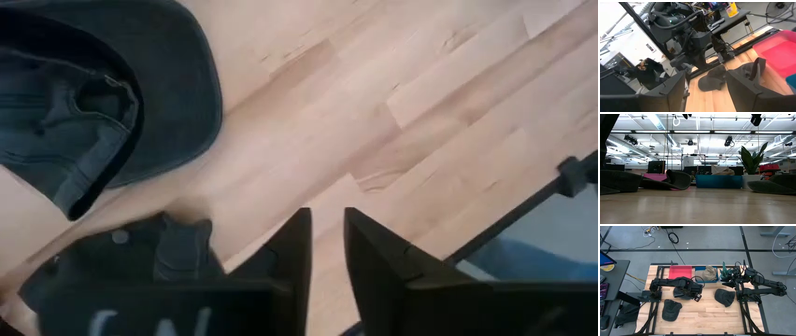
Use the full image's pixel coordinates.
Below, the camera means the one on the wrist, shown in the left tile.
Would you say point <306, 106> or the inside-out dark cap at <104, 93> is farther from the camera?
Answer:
I'd go with point <306, 106>.
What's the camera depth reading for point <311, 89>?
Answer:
About 33.1 cm from the camera.
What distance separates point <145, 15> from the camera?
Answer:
Point <145, 15> sits about 24.4 cm away.
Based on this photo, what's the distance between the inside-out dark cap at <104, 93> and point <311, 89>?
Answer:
20.2 cm or so.
